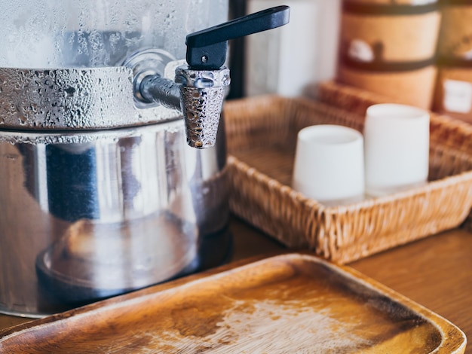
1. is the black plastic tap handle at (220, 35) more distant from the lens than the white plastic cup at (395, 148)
no
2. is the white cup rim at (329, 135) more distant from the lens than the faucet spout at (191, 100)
yes
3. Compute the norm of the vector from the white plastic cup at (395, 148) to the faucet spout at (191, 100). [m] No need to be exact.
It's about 0.29m.
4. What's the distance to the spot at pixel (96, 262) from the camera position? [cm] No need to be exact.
I'd say 62cm.
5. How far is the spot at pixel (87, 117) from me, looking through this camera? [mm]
That's 588mm.
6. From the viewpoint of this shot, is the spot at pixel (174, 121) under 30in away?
yes
